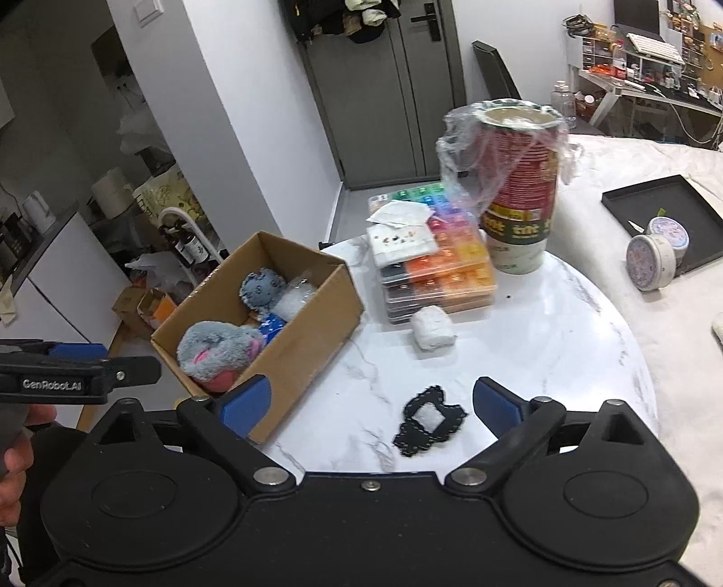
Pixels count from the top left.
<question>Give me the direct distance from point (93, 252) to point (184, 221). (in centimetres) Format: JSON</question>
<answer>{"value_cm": 88.9}</answer>
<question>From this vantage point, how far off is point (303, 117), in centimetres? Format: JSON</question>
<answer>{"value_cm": 140.8}</answer>
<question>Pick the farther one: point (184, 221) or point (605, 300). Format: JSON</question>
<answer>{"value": "point (184, 221)"}</answer>
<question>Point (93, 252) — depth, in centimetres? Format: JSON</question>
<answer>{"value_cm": 135.7}</answer>
